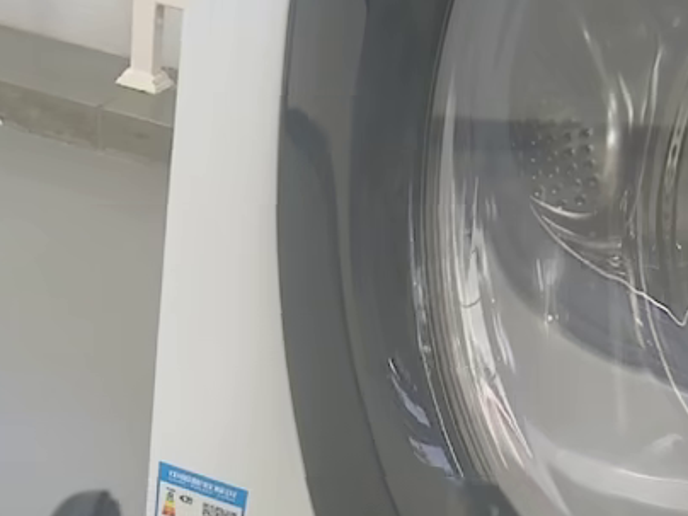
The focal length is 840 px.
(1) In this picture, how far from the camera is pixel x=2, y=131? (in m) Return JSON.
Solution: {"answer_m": 1.25}
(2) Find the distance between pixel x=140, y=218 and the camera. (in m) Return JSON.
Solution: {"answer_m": 1.11}
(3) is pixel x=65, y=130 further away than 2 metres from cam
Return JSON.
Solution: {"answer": false}
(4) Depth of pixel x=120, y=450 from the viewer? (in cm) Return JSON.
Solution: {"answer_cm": 74}
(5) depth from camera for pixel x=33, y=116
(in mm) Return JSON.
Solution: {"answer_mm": 1227}
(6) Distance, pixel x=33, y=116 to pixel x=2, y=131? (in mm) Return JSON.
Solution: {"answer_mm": 62}
